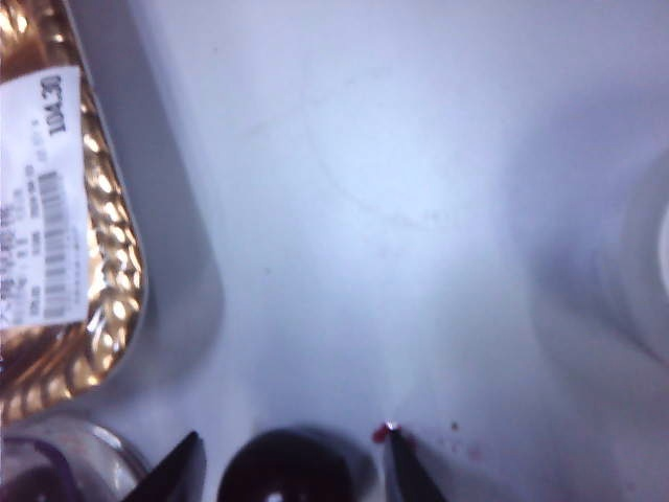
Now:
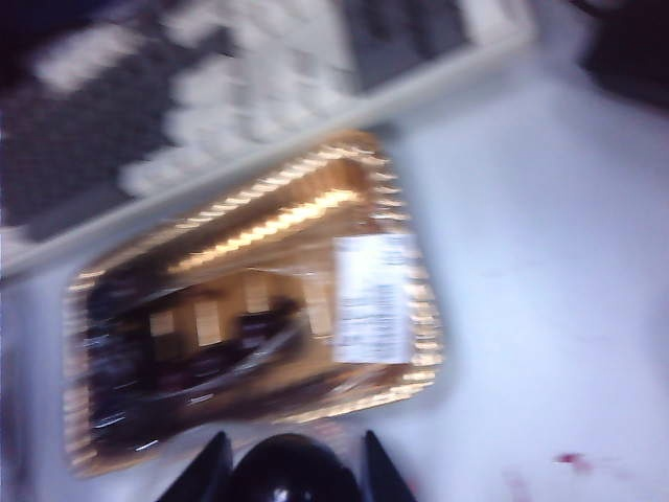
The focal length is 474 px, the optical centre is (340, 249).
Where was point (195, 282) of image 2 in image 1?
out of view
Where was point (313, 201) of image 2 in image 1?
out of view
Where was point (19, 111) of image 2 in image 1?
out of view
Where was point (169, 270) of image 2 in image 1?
out of view
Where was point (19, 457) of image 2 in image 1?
out of view
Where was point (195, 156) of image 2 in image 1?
out of view
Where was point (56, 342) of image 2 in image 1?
out of view
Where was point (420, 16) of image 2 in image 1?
out of view
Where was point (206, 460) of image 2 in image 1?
on the gripper
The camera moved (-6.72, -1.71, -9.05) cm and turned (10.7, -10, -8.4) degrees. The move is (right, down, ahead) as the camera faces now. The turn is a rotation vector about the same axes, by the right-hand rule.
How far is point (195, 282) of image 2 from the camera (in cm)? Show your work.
Same point in image 1: out of view, so can't triangulate
Depth ≈ 28.6 cm
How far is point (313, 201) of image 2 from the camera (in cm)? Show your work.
Same point in image 1: out of view, so can't triangulate
Depth ≈ 25.9 cm
